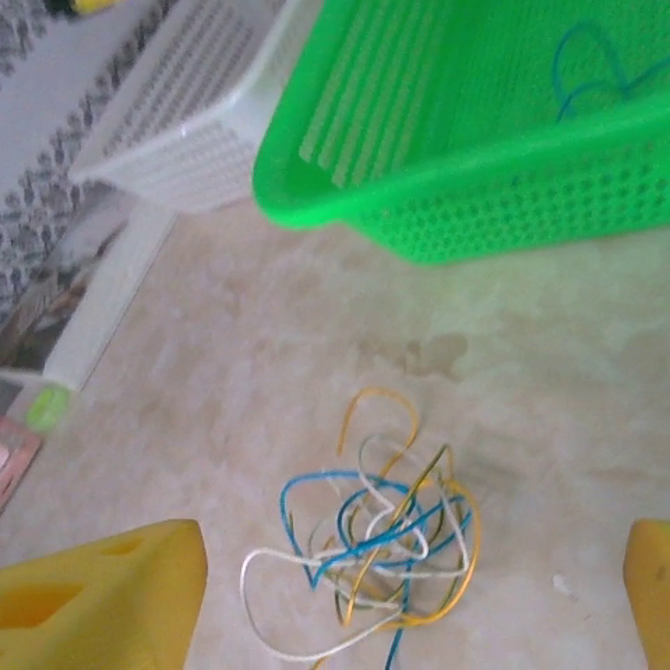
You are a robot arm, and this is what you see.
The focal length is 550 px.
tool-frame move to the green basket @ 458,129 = right 1 inch, up 2 inches and forward 13 inches
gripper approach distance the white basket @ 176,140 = 13 inches
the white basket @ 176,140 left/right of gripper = left
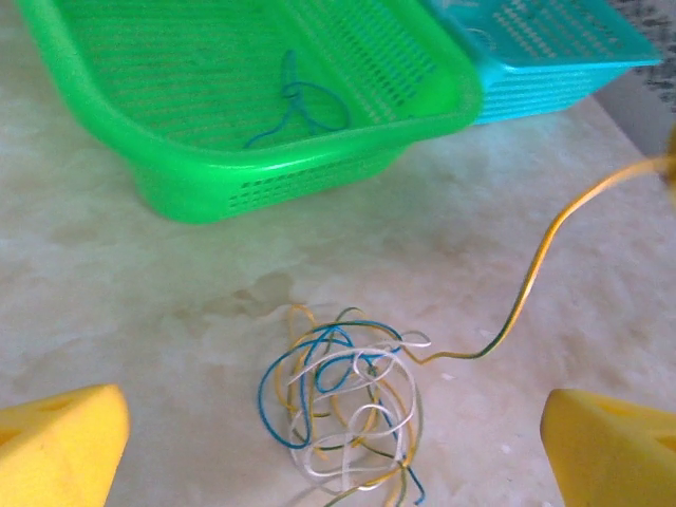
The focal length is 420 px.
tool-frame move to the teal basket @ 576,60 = right 8 inches, up 3 inches and forward 13 inches
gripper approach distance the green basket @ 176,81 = 11 inches
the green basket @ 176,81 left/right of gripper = left
